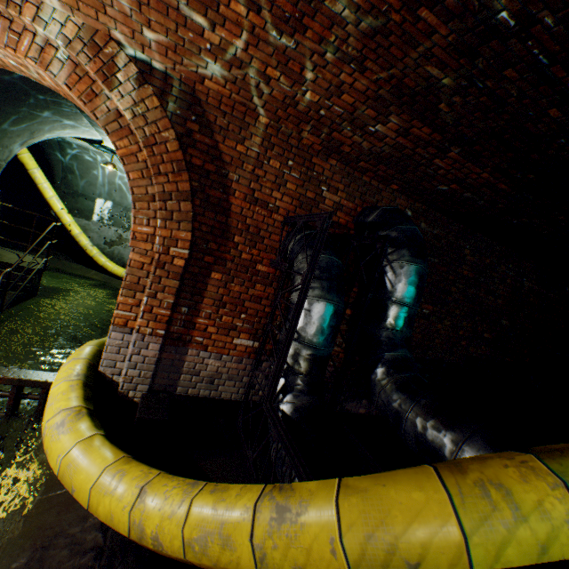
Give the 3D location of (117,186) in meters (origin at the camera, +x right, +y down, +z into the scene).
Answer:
(-6.53, -3.85, 11.15)

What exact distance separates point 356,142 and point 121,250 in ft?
36.7

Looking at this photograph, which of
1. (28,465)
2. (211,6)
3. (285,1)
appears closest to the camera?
(285,1)

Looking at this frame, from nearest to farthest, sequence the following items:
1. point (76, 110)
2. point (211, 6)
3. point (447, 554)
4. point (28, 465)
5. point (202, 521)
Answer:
point (447, 554) → point (202, 521) → point (211, 6) → point (28, 465) → point (76, 110)

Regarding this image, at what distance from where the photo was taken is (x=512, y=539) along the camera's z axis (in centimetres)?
119

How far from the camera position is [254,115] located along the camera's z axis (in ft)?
11.6

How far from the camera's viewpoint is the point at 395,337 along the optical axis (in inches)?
130

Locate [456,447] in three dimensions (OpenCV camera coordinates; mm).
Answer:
(1330, 1261, 2199)

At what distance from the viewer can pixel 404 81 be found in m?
2.59

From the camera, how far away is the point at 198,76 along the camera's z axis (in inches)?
123

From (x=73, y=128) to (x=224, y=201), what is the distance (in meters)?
6.41

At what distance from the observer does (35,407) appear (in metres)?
3.92

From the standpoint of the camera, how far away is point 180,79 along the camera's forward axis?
3225 mm

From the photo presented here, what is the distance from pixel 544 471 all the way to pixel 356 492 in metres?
0.87

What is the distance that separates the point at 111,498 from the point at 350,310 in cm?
364

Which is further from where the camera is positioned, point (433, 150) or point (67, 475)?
point (433, 150)

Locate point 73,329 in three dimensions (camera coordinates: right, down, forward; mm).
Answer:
(-5076, 1079, 6840)

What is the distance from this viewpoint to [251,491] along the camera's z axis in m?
1.70

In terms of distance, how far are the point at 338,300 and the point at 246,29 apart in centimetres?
264

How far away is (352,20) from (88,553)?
4.56m

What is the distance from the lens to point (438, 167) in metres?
3.72

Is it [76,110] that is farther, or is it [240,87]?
[76,110]

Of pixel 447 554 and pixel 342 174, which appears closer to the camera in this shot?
pixel 447 554
